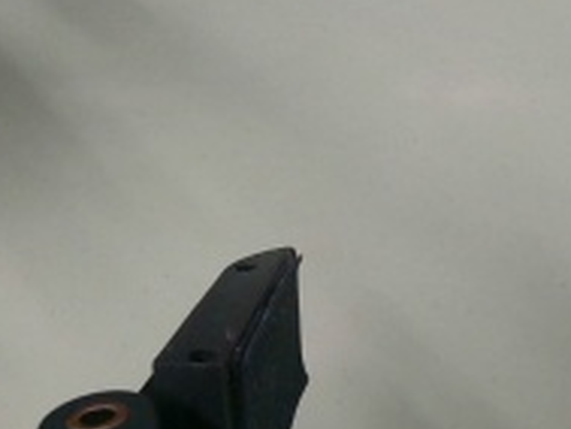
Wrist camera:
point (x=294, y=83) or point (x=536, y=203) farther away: point (x=294, y=83)
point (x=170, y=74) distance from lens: 10 inches
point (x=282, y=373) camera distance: 4 inches
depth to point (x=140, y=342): 7 inches
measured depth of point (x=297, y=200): 8 inches
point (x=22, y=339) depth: 8 inches
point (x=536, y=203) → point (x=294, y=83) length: 4 inches
